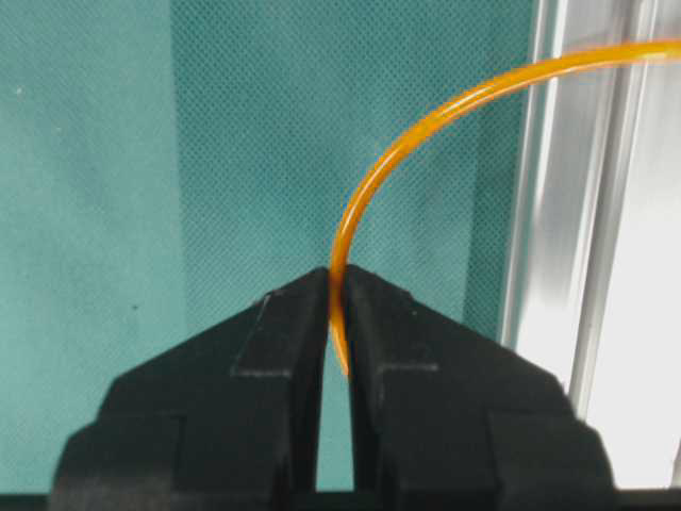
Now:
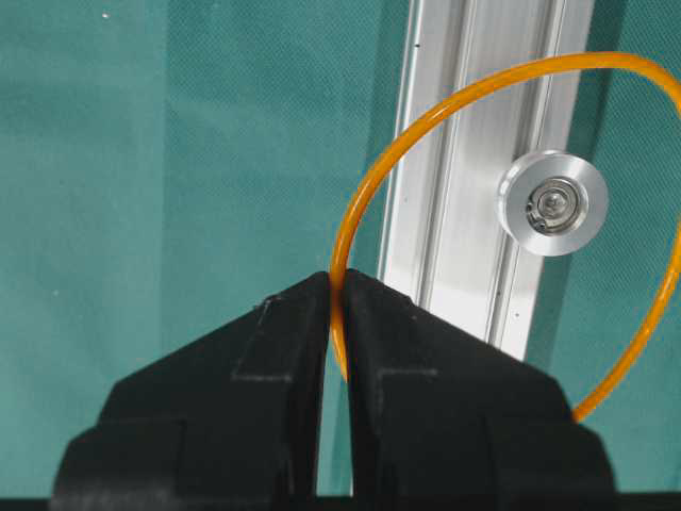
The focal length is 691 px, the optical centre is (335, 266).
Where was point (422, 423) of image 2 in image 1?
on the gripper
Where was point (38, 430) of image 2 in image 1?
[20, 322]
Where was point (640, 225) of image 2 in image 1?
out of view
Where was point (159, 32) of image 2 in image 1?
out of view
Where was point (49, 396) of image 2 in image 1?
[29, 269]
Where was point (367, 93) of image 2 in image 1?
out of view
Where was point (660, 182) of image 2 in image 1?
out of view
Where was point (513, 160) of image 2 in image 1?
out of view
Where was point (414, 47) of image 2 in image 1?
out of view
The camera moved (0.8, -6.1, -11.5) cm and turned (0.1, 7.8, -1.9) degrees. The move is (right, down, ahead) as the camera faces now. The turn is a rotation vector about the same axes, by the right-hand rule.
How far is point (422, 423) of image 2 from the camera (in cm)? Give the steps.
Same point in image 1: it moves with the camera, so can't triangulate
Depth by eye ≈ 7.6 cm
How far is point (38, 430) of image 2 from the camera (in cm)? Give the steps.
Same point in image 1: (20, 322)
Lens distortion: small
Corrected for the turn = (20, 322) rotated by (-0.1, -7.8, 1.9) degrees = (-104, 315)
Shift in x = -104 − 38 = -142 px
Pixels from centre = -104 − 335 = -439 px
Depth = (focal length × move right − pixels from centre × move ahead) / shift = (691 × 0.8 − (-439) × (-11.5)) / (-142) = (552.8 − 5048.5) / (-142) = -4495.7 / (-142) = 31.7 cm
